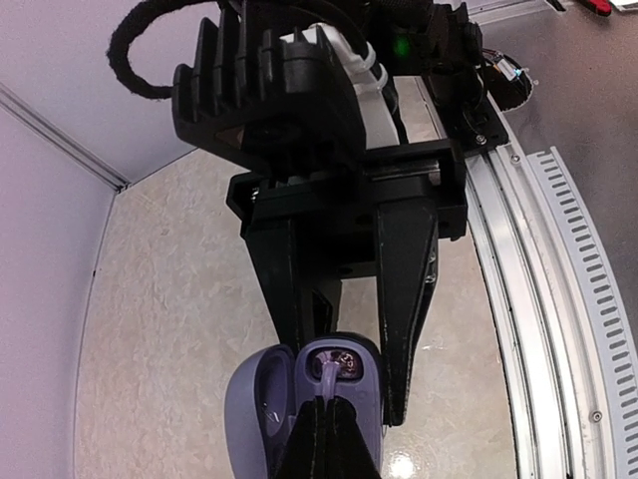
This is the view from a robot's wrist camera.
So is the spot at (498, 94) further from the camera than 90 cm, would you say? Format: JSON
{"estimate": false}
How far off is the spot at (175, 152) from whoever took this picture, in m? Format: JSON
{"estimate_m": 0.760}
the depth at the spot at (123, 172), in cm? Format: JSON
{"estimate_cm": 79.1}
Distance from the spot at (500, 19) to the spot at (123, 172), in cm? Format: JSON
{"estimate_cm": 89.1}
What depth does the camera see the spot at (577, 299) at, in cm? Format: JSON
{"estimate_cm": 25.9}
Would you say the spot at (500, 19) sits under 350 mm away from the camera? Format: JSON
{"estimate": false}
